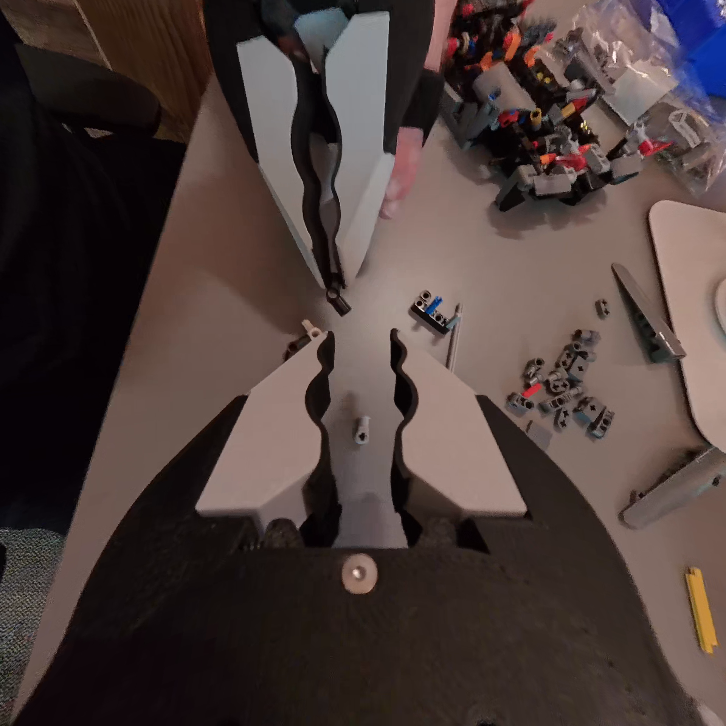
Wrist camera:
Q1. From where the camera sits, does pixel <670, 79> lie nearer than pixel <467, 292>? Answer yes or no.
A1. No

Q2. How far is pixel <467, 292> away from pixel <667, 399>?
A2. Pixel <467, 292> and pixel <667, 399> are 172 millimeters apart.

Q3. Distance between pixel <670, 79> and pixel <304, 377> please
A3. The distance from pixel <670, 79> to pixel <304, 377> is 463 millimeters.

Q4. Between pixel <567, 128> and pixel <191, 126>, which is at greater depth?
A4. Out of pixel <567, 128> and pixel <191, 126>, the one further from the camera is pixel <191, 126>.

Q5. distance from pixel <117, 222> to pixel <567, 128>?
A5. From pixel <117, 222> to pixel <567, 128> it is 378 millimeters.

Q6. Is distance camera to pixel <117, 222> smaller than 500 millimeters? Answer yes or no.
A6. Yes

Q7. Tell me the distance between the camera and pixel <304, 377>.
A7. Relative to the camera, pixel <304, 377> sits at a depth of 100 millimeters.

